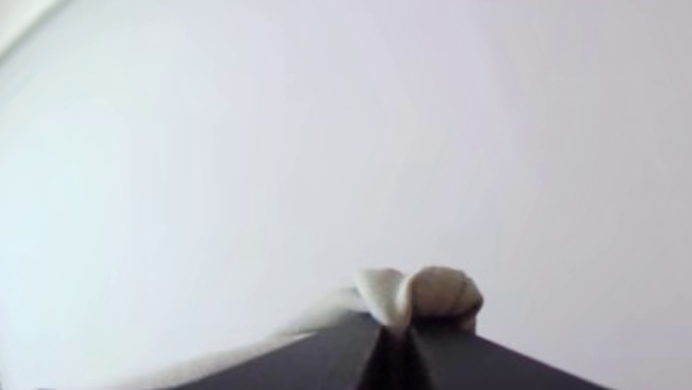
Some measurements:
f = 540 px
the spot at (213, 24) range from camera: 76.6 centimeters
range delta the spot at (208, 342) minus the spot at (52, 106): -15.7 centimeters
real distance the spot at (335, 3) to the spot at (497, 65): 23.2 centimeters
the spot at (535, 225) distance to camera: 59.2 centimeters
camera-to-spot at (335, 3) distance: 68.7 centimeters
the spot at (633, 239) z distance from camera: 54.7 centimeters
